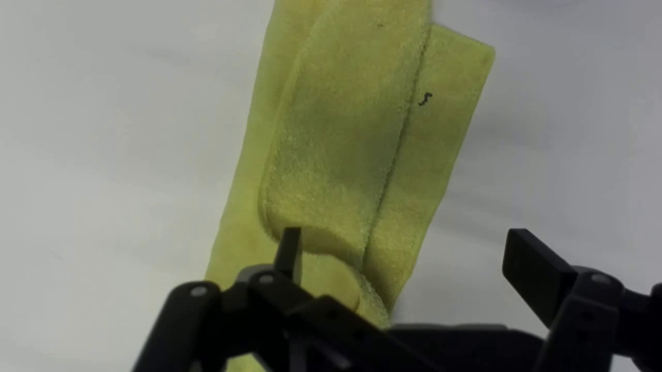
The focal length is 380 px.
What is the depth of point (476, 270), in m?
0.253
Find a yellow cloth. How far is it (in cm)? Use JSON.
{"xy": [350, 150], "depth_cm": 24.2}
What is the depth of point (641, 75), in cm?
23.9
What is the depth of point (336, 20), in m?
0.232
